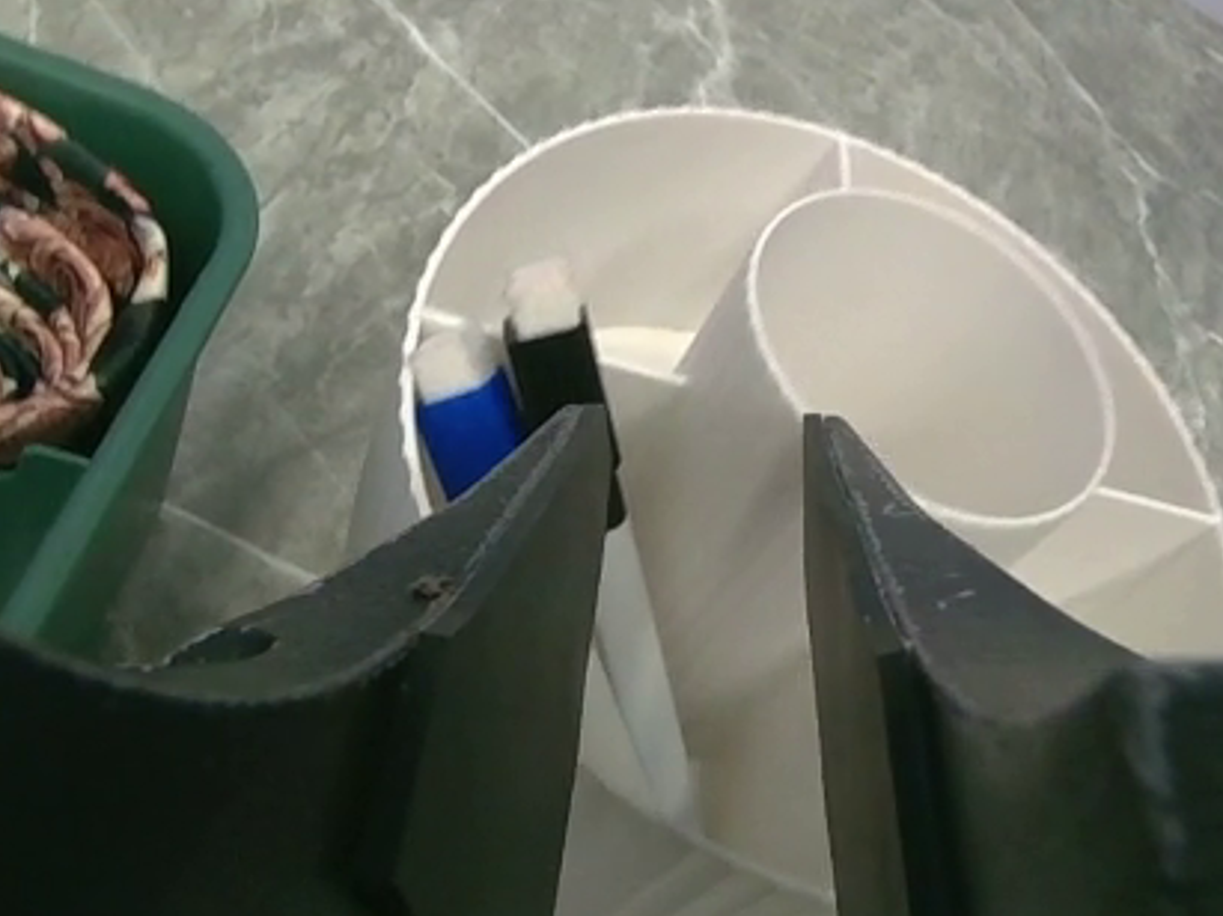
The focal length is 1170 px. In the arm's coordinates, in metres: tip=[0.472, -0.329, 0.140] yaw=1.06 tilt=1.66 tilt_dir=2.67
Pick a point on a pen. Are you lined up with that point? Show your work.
Pen: pixel (551, 337)
Where the gripper would land if lowered vertically: (503, 778)
Gap right in the image ≈ -0.019 m, ignoring height (the point only appears right of the landing spot because of the viewpoint)
Gap up in the image ≈ 0.022 m
Image right, in the arm's axes = (cos(yaw), sin(yaw)) = (cos(1.06), sin(1.06)) = (0.489, 0.872)
Image up, in the arm's axes = (-sin(yaw), cos(yaw)) = (-0.872, 0.489)
Move = gap right * image right + gap up * image up = -0.019 * (0.489, 0.872) + 0.022 * (-0.872, 0.489) = (-0.028, -0.006) m
Goal = tip + move = (0.472, -0.329) + (-0.028, -0.006) = (0.444, -0.335) m
Length of the move = sqrt((-0.028)^2 + (-0.006)^2) = 0.029 m
Lined up (within 0.02 m)? 0.029 >= 0.02, so no
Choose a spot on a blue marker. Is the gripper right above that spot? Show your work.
Blue marker: pixel (465, 397)
Where the gripper would land if lowered vertically: (503, 778)
Gap right in the image ≈ -0.030 m
Gap up in the image ≈ 0.012 m
Image right, in the arm's axes = (cos(yaw), sin(yaw)) = (cos(1.06), sin(1.06)) = (0.489, 0.872)
Image up, in the arm's axes = (-sin(yaw), cos(yaw)) = (-0.872, 0.489)
Move = gap right * image right + gap up * image up = -0.030 * (0.489, 0.872) + 0.012 * (-0.872, 0.489) = (-0.025, -0.020) m
Goal = tip + move = (0.472, -0.329) + (-0.025, -0.020) = (0.447, -0.349) m
Length of the move = sqrt((-0.025)^2 + (-0.020)^2) = 0.032 m
Lined up (within 0.02 m)? 0.032 >= 0.02, so no
